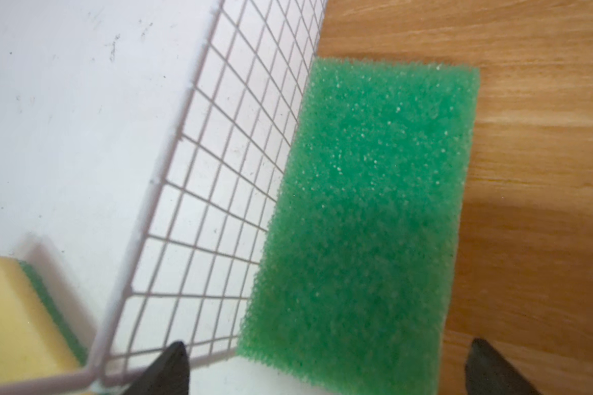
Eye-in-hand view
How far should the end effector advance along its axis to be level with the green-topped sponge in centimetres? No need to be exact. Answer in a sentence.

Along the gripper's pointing direction, the green-topped sponge lies ahead of the fingertips by 4cm.

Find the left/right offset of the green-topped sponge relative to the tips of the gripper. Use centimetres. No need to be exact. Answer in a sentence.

The off-center distance of the green-topped sponge from the gripper centerline is 1cm right.

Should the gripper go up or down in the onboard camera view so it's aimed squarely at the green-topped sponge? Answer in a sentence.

From the wrist cam's viewpoint, getting the tool on the green-topped sponge means going up.

